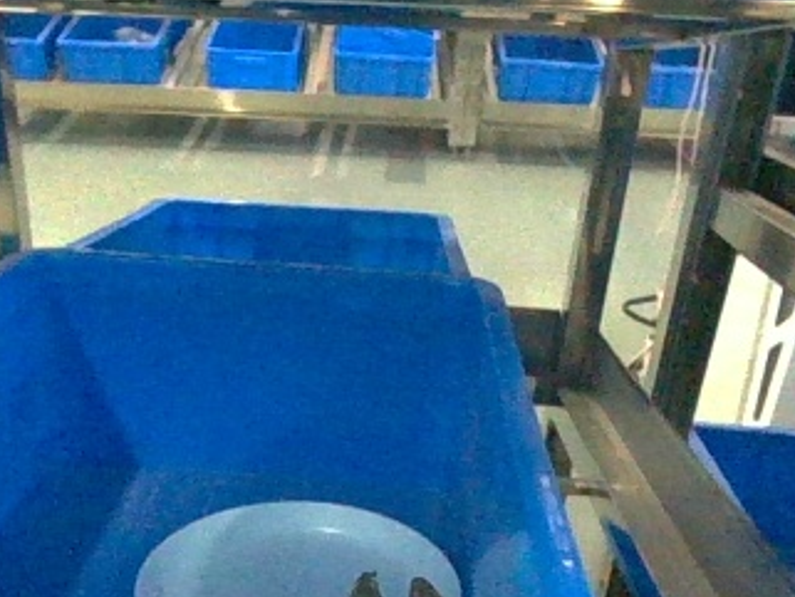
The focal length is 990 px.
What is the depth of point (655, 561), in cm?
73.1
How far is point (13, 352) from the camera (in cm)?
64.8
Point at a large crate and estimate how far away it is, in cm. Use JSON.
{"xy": [372, 239], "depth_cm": 112.8}
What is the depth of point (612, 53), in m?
0.977
